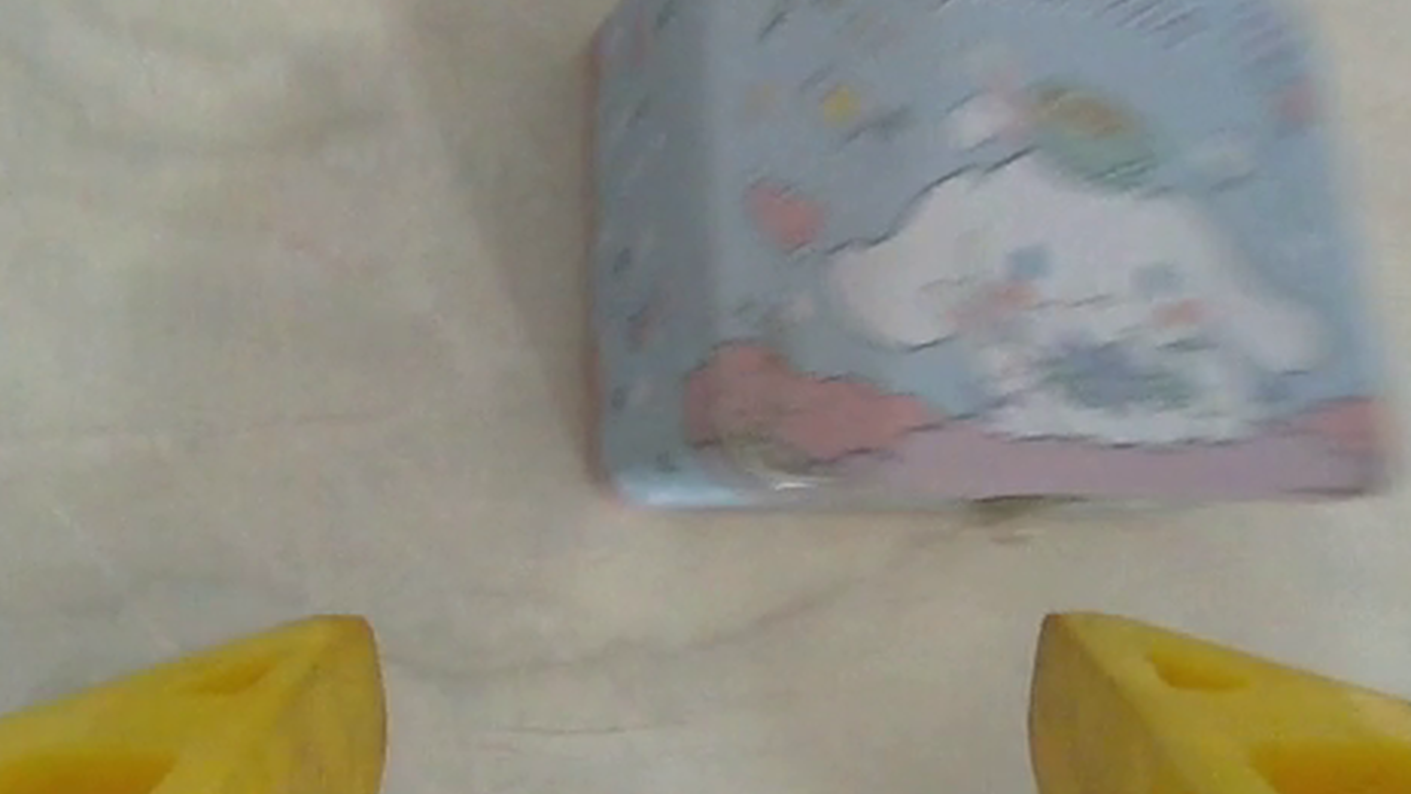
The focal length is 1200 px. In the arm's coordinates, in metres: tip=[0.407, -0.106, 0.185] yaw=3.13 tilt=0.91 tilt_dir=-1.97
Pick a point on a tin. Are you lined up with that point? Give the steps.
Tin: pixel (989, 196)
Going straight down, the gripper lands at: (329, 689)
Gap right in the image ≈ 0.109 m
Gap up in the image ≈ 0.093 m
Image right, in the arm's axes = (cos(yaw), sin(yaw)) = (cos(3.13), sin(3.13)) = (-1.000, 0.012)
Image up, in the arm's axes = (-sin(yaw), cos(yaw)) = (-0.012, -1.000)
Move = gap right × image right + gap up × image up = 0.109 × (-1.000, 0.012) + 0.093 × (-0.012, -1.000) = (-0.110, -0.092) m
Goal = tip + move = (0.407, -0.106) + (-0.110, -0.092) = (0.297, -0.198) m
Distance to move = √((-0.110)² + (-0.092)²) = 0.143 m
Lined up (within 0.02 m)? 0.143 ≥ 0.02, so no
